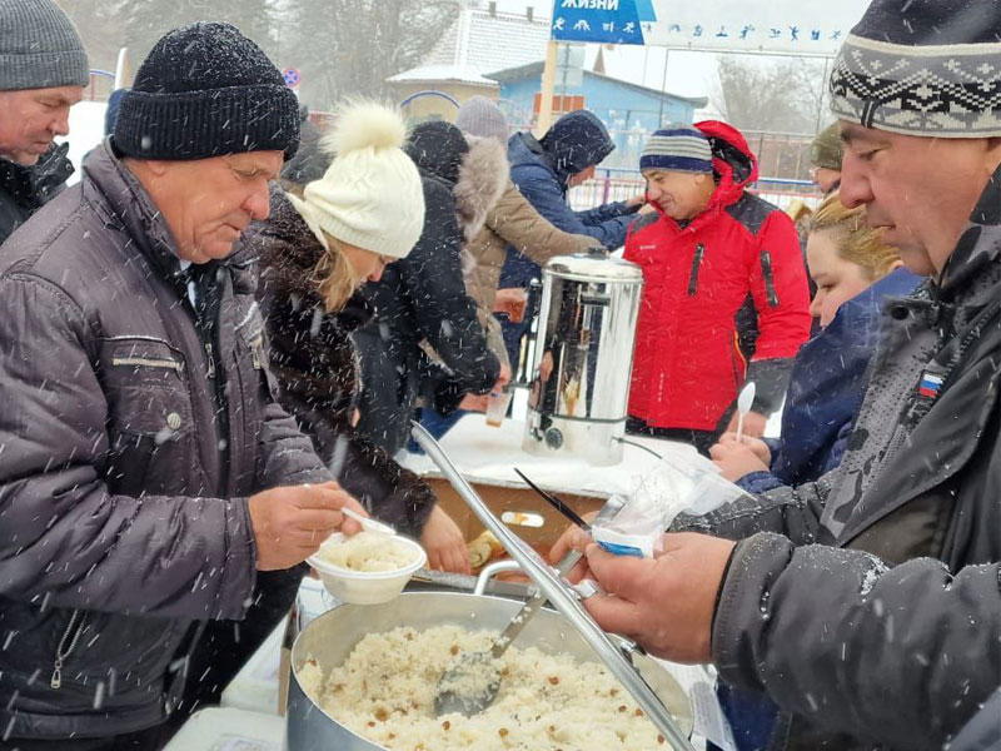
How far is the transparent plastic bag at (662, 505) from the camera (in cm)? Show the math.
Edges: (595, 542), (712, 463)
True span ≈ 22.9 cm
Span in the image = √((712 − 595)² + (542 − 463)²) = 141 px
Focal length ≈ 870 px
Distance from the camera = focal length × true span ÷ span in the image = 870 × 22.9 ÷ 141 = 141.3 cm
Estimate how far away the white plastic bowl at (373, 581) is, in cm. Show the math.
Edges: (307, 561), (426, 561)
True span ≈ 22.0 cm
Span in the image = 426 − 307 = 119 px
Distance from the camera = focal length × true span ÷ span in the image = 870 × 22.0 ÷ 119 = 160.8 cm
